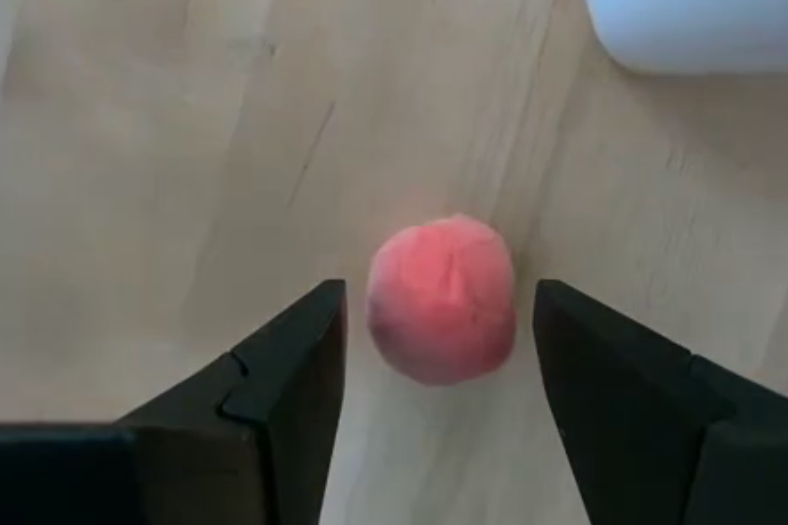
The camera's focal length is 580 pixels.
Prompt: Does the pink-red ball at (440, 298) stretch wider than 4 centimeters?
A: No B: Yes
Response: A

Prompt: What's the depth to the pink-red ball at (440, 298)?
A: 2.9 centimeters B: 1.5 centimeters C: 10.8 centimeters D: 5.6 centimeters
Response: C

